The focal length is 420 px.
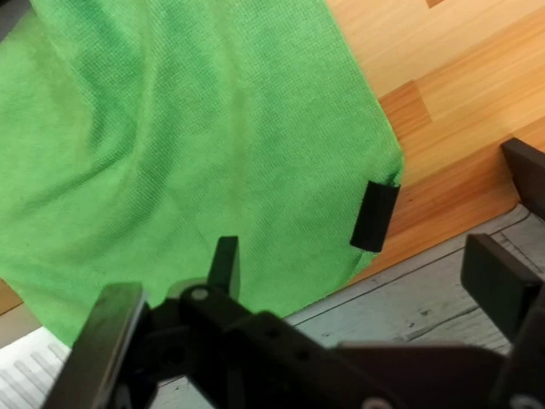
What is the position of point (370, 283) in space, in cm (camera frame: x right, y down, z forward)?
(7.1, 5.7, 29.8)

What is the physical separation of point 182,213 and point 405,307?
0.167m

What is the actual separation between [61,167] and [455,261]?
276 mm

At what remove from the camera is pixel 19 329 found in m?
0.383

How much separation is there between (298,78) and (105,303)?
189mm

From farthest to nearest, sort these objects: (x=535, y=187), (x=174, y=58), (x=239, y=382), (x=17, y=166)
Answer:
1. (x=17, y=166)
2. (x=174, y=58)
3. (x=535, y=187)
4. (x=239, y=382)

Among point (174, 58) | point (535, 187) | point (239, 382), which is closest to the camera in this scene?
point (239, 382)

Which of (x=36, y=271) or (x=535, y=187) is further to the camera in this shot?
(x=36, y=271)

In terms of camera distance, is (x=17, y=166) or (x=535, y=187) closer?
(x=535, y=187)

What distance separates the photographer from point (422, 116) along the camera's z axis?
0.257 m

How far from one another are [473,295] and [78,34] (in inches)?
9.82

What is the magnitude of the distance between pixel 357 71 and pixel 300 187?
8.4 cm

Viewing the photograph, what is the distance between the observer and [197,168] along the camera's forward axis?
29.2 centimetres

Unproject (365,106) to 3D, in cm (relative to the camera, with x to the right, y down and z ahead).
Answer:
(5.8, -6.1, 25.7)

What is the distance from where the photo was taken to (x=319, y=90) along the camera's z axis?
256mm

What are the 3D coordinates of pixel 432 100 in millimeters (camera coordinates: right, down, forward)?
(98, -64, 253)

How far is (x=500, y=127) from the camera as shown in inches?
10.03

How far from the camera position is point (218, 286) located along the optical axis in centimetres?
12.2

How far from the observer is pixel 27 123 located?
0.936 feet

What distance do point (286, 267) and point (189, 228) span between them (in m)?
0.077

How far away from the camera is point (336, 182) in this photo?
0.279 metres

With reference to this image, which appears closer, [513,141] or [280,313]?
[513,141]

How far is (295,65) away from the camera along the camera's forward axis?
0.828 ft
